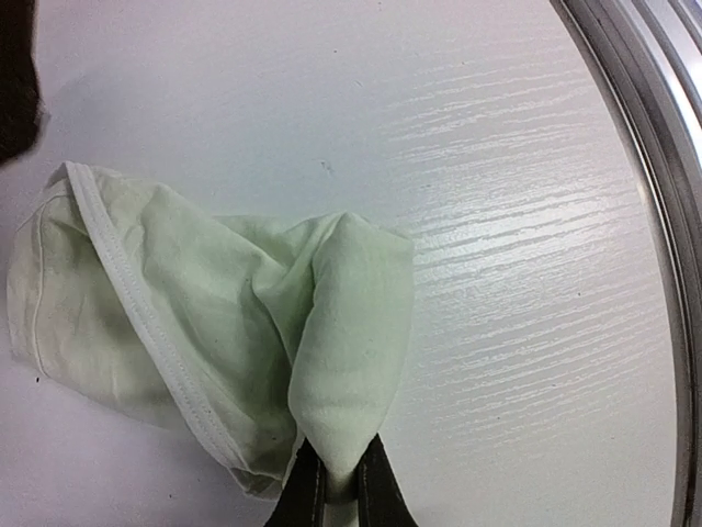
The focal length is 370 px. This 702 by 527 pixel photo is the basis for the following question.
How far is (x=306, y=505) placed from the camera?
61mm

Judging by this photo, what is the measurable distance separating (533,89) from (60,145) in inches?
7.90

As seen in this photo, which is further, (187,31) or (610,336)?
(187,31)

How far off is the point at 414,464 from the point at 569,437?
2.11 inches

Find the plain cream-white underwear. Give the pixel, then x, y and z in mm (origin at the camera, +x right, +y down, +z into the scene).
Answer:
(208, 329), at (-36, 20, 97)

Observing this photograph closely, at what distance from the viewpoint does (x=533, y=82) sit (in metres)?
0.114

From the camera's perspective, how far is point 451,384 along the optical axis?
105 mm

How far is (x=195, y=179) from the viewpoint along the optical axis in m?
0.123

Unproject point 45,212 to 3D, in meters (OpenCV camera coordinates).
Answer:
(-0.106, -0.016, 0.105)

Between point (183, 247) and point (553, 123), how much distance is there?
128 mm

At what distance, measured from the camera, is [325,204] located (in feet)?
0.382

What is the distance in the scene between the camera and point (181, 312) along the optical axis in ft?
0.320

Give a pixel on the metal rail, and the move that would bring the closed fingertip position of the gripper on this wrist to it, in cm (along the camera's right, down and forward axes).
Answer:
[647, 165], offset (11.7, -8.7, 1.3)

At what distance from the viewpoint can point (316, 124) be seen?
120 mm

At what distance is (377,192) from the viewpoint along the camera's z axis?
11.5 centimetres

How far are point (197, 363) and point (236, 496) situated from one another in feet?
0.178

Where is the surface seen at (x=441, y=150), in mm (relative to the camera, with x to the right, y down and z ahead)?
(33, -34, 115)

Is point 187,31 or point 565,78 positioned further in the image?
point 187,31
